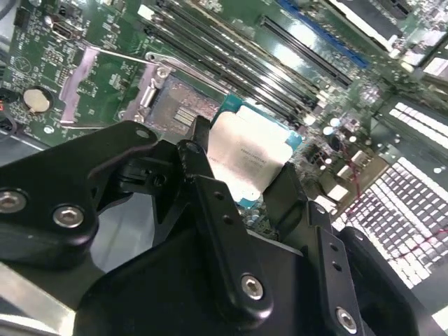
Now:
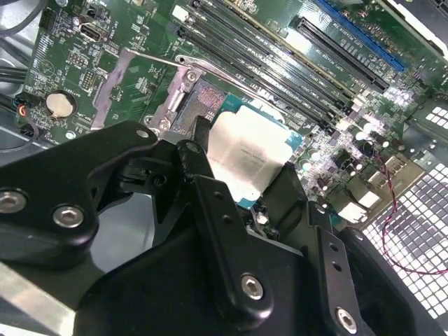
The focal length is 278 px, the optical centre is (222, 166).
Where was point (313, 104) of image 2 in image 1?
[281, 100]
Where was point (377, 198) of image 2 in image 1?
[346, 191]
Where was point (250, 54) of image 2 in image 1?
[218, 51]
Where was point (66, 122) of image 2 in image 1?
[44, 117]
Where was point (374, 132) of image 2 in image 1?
[342, 127]
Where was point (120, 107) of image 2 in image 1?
[95, 103]
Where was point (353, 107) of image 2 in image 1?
[318, 103]
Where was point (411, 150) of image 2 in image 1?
[379, 145]
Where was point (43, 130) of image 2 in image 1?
[22, 125]
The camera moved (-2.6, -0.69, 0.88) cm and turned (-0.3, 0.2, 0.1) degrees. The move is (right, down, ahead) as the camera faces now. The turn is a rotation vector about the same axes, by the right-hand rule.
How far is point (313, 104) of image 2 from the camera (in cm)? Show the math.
Same point in image 1: (281, 100)
Lens distortion: small
Corrected for the turn = (281, 100) rotated by (0.3, -0.2, -0.1) degrees = (280, 98)
Parallax in x = 280 - 313 = -33 px
Pixels from centre = 280 - 222 = 58 px
Depth = (focal length * move right - pixels from centre * move ahead) / parallax = (278 * (-2.6) - 58 * 0.88) / (-33) = (-722.8 - 51.04) / (-33) = -773.84 / (-33) = 23.4 cm
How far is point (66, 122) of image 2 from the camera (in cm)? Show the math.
Same point in image 1: (44, 117)
Lens distortion: small
Corrected for the turn = (44, 117) rotated by (0.3, -0.2, -0.1) degrees = (42, 116)
Parallax in x = 42 - 66 = -24 px
Pixels from centre = 42 - 222 = -180 px
Depth = (focal length * move right - pixels from centre * move ahead) / parallax = (278 * (-2.6) - (-180) * 0.88) / (-24) = (-722.8 - (-158.4)) / (-24) = -564.4 / (-24) = 23.5 cm
